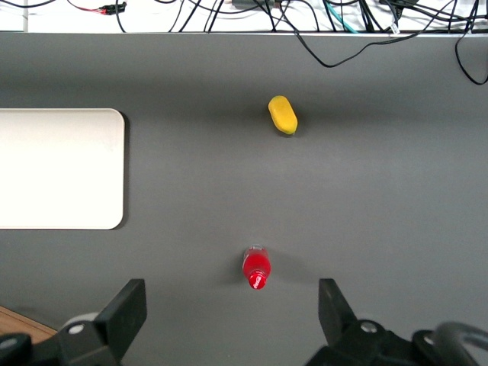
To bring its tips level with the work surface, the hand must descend 49.4 centimetres.
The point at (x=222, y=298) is 0.0 centimetres above the work surface.
